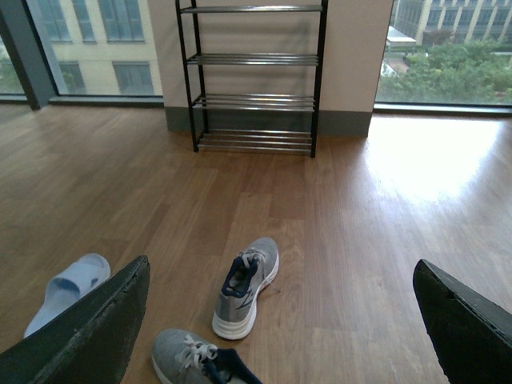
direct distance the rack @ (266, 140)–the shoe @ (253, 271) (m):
0.92
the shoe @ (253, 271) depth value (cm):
62
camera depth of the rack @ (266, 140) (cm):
145
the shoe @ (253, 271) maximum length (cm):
23
